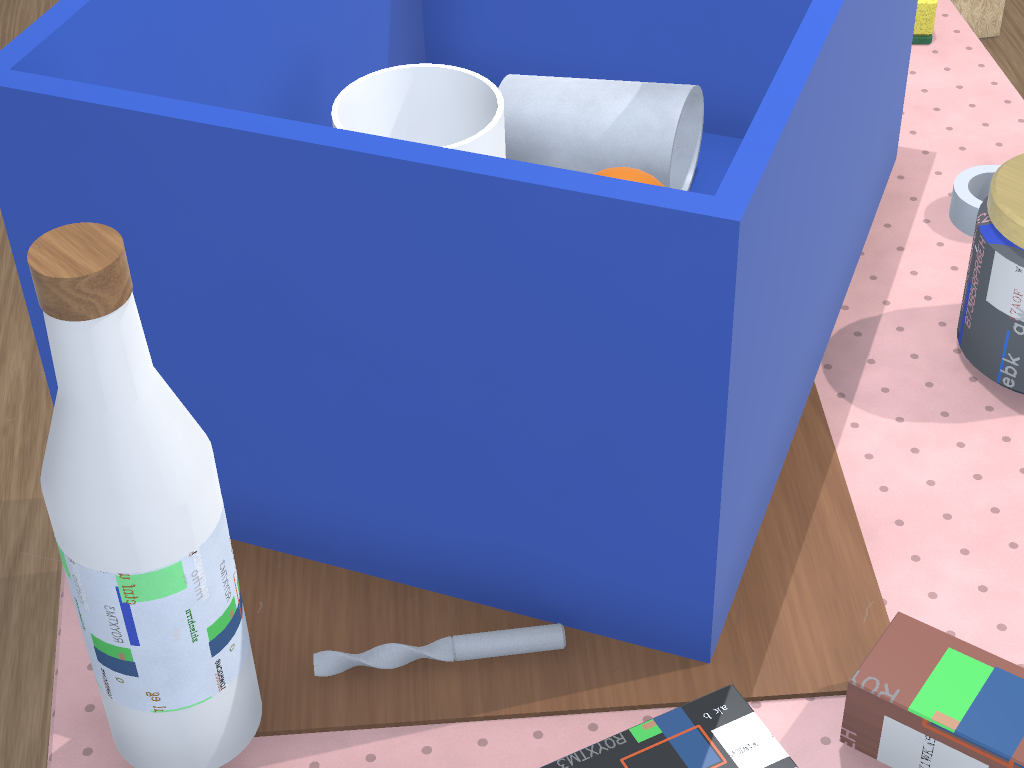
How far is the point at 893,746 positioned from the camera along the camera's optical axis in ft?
2.13

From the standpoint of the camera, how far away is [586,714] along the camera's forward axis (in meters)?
0.68

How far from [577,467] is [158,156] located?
7.73 inches

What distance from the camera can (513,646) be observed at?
69.9 centimetres

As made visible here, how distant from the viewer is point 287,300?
0.66 meters

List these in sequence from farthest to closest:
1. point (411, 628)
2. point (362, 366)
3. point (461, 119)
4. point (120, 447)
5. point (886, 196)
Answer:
point (886, 196) → point (461, 119) → point (411, 628) → point (362, 366) → point (120, 447)

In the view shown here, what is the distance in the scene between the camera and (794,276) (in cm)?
69.8

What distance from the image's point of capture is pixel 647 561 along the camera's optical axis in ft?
2.21

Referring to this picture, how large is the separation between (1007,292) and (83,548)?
1.450 feet

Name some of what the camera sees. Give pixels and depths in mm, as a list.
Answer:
- bottle [139, 520]: 574 mm

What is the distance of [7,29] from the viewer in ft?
7.85

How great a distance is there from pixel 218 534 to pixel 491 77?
497 millimetres

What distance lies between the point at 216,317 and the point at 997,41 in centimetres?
183.4

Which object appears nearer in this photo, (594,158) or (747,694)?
(747,694)

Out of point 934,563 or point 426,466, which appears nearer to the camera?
point 426,466

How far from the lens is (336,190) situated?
61.1cm

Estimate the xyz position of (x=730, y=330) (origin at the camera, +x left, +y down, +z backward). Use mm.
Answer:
(-75, -18, -586)

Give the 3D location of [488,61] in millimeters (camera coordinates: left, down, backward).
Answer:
(14, -194, -1027)
